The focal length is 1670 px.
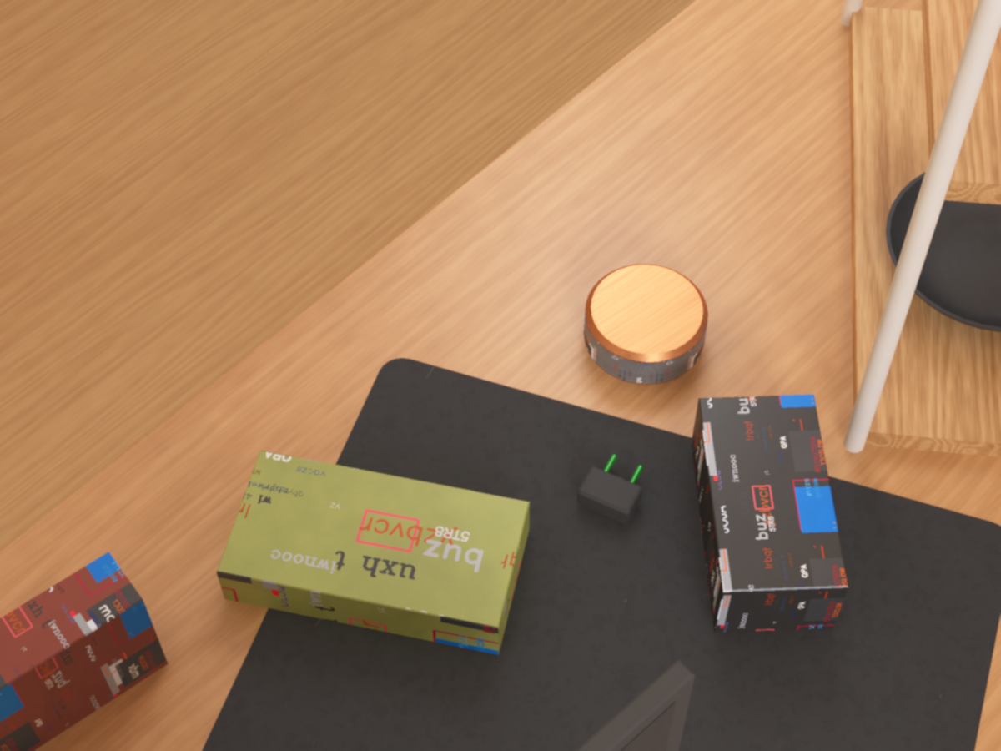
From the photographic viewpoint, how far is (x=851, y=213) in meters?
1.25

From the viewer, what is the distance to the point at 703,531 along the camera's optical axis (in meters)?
1.08

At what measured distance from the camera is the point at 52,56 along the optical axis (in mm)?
2669

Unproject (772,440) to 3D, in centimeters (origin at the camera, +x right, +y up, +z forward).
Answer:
(17.4, -4.1, 106.7)

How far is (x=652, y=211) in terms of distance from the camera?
1.25 m

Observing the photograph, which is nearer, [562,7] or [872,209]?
[872,209]

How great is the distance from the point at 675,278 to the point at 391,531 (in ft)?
0.92

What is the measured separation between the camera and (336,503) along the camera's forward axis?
3.488 feet

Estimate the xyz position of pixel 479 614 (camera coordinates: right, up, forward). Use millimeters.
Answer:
(-13, -145, 1018)

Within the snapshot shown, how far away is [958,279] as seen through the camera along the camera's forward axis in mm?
1186

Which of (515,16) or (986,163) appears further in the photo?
(515,16)

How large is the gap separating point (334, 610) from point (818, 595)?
298mm

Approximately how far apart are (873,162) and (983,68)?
0.42 metres

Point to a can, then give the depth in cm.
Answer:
(645, 324), 114.7 cm

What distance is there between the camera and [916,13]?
1346 millimetres

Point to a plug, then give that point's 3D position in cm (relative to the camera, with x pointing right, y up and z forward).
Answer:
[611, 492], at (7.2, -7.6, 109.1)

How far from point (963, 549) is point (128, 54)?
192.4 cm

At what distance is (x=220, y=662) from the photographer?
1.04 meters

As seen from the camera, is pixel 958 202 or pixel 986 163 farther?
pixel 958 202
